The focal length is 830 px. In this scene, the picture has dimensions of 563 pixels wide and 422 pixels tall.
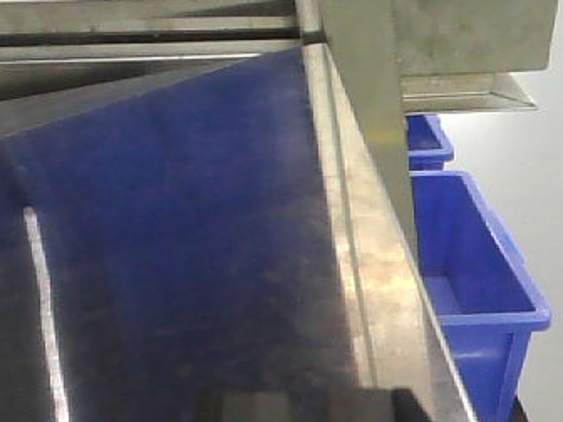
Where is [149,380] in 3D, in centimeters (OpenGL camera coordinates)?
(-4.6, -6.0, -29.2)

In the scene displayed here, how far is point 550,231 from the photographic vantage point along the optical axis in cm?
160.5

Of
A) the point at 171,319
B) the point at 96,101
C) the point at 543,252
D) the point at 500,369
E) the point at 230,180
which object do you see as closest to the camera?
the point at 171,319

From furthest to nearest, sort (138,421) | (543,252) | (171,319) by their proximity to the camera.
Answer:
(543,252), (171,319), (138,421)

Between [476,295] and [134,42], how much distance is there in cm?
72.0

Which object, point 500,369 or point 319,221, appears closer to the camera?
point 319,221

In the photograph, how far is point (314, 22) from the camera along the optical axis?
1.838 ft

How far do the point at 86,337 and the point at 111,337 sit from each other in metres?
0.010

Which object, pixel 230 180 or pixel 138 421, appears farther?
pixel 230 180

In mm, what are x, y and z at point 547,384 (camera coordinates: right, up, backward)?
(407, -266, -1261)

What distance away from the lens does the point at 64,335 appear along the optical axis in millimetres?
323

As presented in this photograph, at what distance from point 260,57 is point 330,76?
0.067 m

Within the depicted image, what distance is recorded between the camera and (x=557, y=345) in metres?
1.340

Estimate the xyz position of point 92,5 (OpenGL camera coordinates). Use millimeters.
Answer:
(-132, 144, -591)

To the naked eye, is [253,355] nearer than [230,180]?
Yes

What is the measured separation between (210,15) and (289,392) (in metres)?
0.373

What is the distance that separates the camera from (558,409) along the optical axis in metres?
1.227

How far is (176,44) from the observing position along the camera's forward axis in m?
0.589

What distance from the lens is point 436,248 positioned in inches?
52.62

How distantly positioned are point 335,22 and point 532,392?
864 mm

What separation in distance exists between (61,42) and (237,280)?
0.335m

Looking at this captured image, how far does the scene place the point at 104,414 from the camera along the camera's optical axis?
281mm

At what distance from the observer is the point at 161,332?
31.5 centimetres
